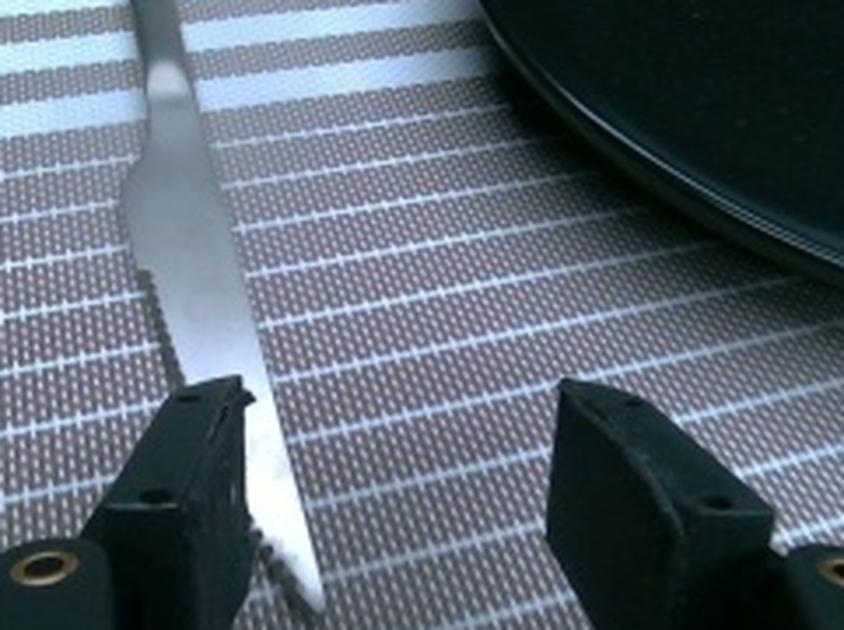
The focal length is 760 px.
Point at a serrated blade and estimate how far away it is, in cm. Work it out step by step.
Location: (173, 204)
Opposite edges: (160, 309), (245, 288)
Apparent size = sqrt((245 - 160)^2 + (309 - 288)^2) = 88 px
Physical size ≈ 1.7 cm
Depth = focal length * physical size / apparent size = 760 * 1.7 / 88 = 14.7 cm
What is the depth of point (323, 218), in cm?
16.1
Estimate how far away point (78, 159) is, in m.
0.165
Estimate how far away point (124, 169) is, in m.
0.165
